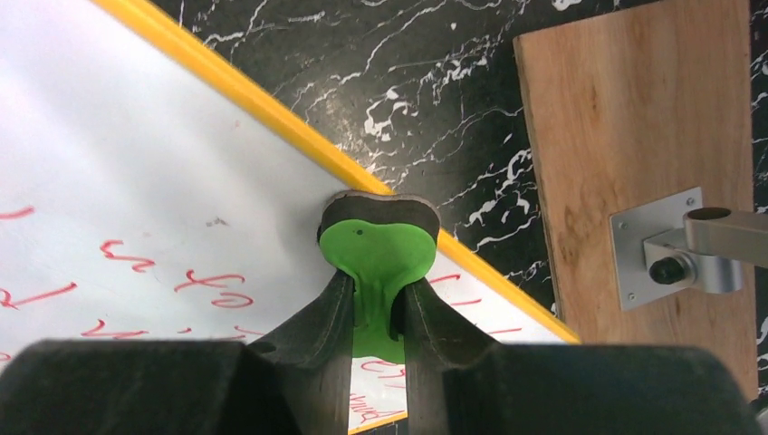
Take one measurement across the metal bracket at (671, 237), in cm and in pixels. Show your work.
Physical span ≈ 8.6 cm
Opposite edges: (664, 198), (681, 289)
Span in the image = √((681 - 664)² + (289 - 198)²) = 93 px
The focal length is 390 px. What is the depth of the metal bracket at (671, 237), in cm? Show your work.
Depth = focal length · physical span / span in the image = 390 · 8.6 / 93 = 36.1 cm
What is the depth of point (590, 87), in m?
0.332
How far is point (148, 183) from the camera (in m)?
0.121
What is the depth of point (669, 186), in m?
0.366
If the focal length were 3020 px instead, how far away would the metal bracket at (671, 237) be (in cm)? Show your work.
Depth = focal length · physical span / span in the image = 3020 · 8.6 / 93 = 279.3 cm
